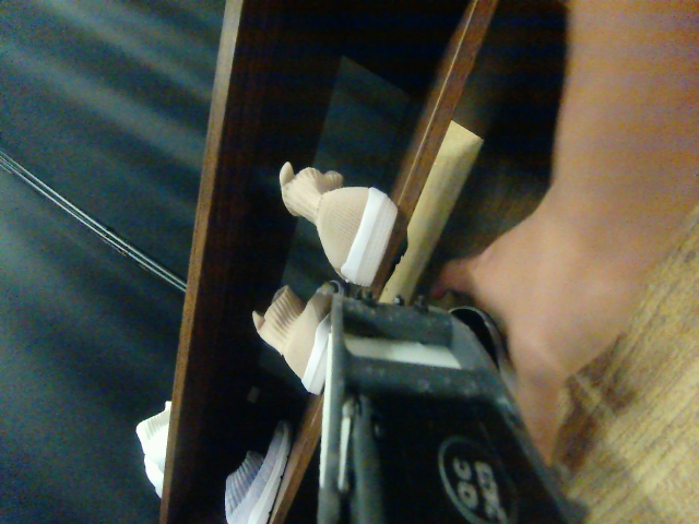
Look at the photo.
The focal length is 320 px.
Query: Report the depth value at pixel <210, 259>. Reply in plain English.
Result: 22.0 cm.
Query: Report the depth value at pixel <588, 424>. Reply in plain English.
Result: 15.5 cm.
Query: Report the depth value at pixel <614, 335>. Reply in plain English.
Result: 15.9 cm.
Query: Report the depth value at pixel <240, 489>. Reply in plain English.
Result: 36.0 cm.
